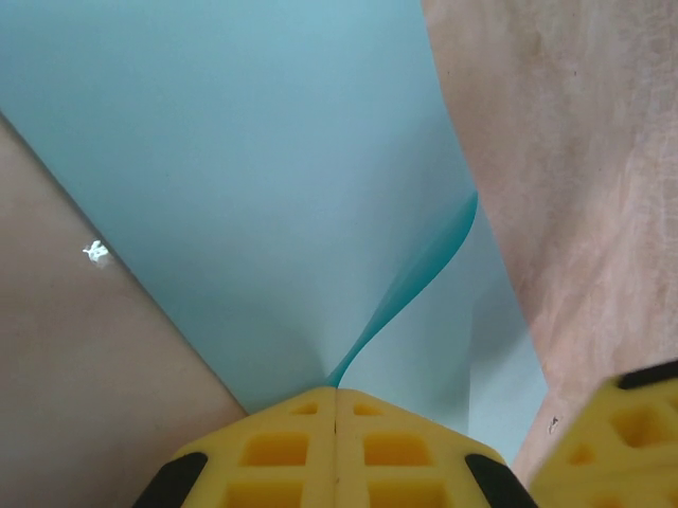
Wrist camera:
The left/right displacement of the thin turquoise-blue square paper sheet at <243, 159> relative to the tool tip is 2 centimeters to the left.
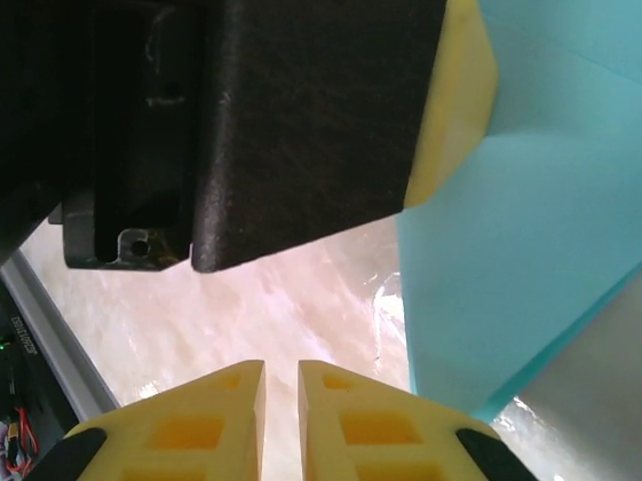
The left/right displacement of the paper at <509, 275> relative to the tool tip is 5 centimeters to the right.
